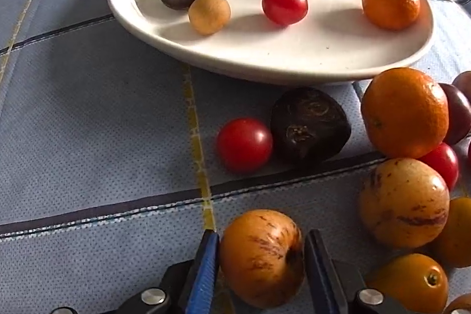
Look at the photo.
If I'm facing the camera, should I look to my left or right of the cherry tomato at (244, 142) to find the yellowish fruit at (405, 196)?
left
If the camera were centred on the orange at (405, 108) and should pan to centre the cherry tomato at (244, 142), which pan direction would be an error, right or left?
right
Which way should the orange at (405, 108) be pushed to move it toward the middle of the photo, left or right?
left
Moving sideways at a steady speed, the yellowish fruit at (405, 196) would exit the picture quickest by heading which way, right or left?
right
